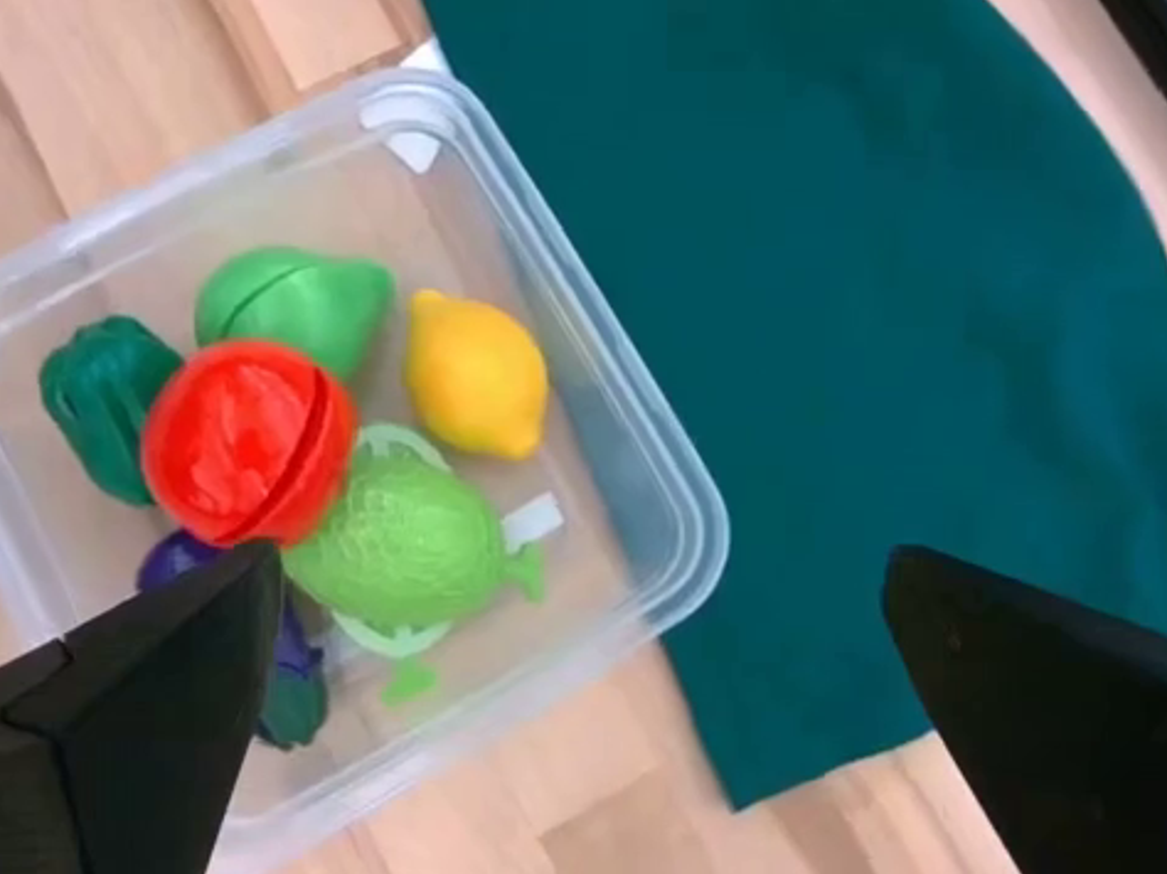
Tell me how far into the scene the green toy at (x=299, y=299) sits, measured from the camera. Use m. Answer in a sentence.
The green toy at (x=299, y=299) sits 0.230 metres from the camera.
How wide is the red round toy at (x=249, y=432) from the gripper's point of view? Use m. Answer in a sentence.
A grasp on the red round toy at (x=249, y=432) requires a jaw opening of about 0.048 metres.
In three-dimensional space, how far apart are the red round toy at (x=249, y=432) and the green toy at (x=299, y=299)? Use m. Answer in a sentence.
The vector from the red round toy at (x=249, y=432) to the green toy at (x=299, y=299) has a length of 0.054 metres.
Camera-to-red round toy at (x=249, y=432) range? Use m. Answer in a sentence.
From where the picture was taken, the red round toy at (x=249, y=432) is about 0.192 metres away.
